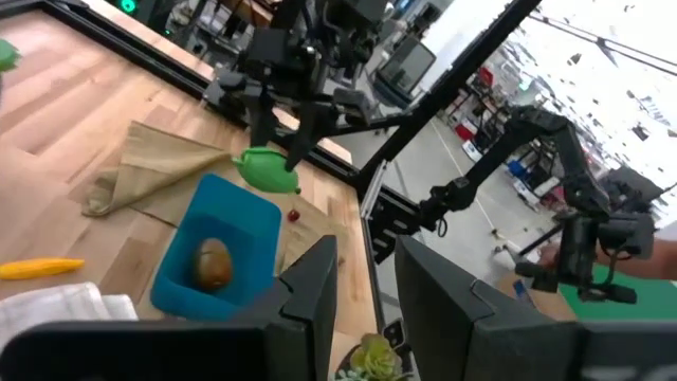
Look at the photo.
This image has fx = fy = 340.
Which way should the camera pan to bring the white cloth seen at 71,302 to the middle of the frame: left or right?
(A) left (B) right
A
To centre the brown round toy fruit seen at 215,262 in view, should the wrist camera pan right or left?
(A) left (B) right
A
